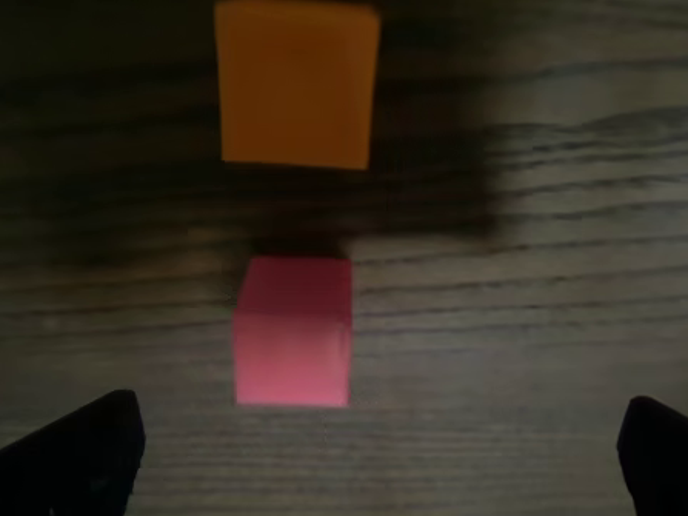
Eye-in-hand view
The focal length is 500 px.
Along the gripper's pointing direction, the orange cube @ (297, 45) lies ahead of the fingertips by 0.6 inches.
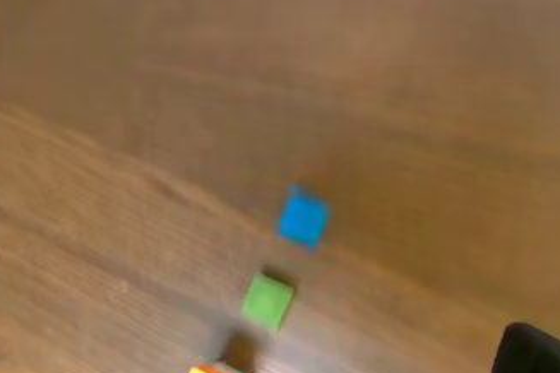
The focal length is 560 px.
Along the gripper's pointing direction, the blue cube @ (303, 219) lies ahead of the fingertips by 9.2 inches.
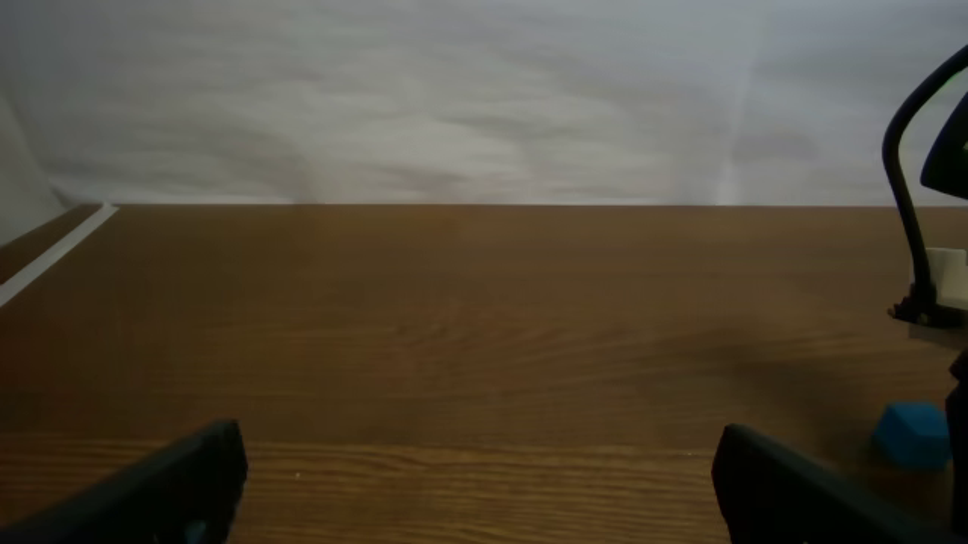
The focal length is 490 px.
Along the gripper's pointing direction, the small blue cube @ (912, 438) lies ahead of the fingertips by 6.0 inches.
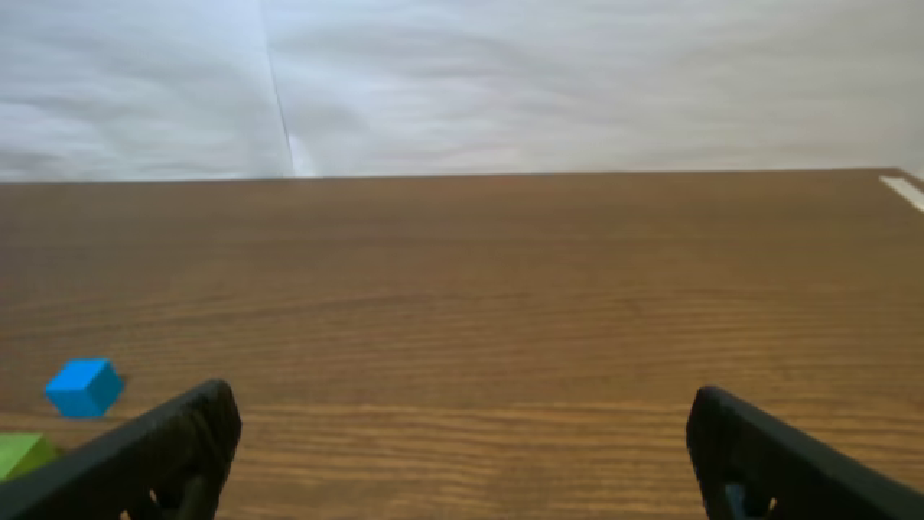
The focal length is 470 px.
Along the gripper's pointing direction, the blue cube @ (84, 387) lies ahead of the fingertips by 5.9 inches.
